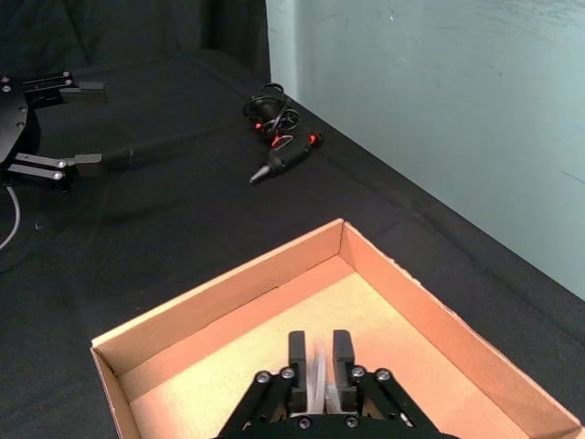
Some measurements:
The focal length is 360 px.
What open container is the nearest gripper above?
Box
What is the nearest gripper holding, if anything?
It seems to have a thin, clear or whitish object between its fingers, but it's hard to tell what it is.
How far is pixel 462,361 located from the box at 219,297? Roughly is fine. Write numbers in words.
one hundred seventy-four millimetres
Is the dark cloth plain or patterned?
Plain, with some creases
